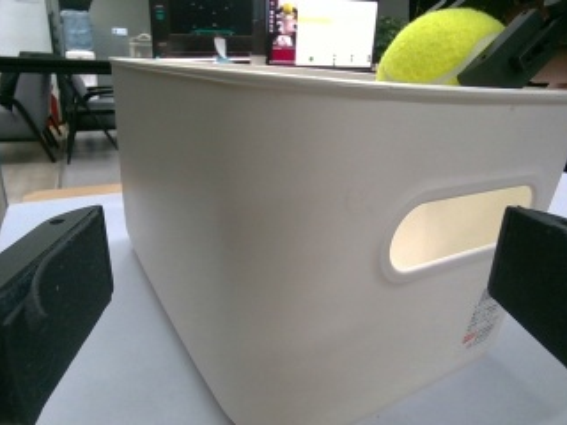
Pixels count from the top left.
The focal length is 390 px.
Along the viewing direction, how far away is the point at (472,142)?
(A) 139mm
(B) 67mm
A
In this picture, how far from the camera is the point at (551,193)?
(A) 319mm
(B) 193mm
B
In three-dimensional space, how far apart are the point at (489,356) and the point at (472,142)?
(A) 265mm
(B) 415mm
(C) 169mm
C
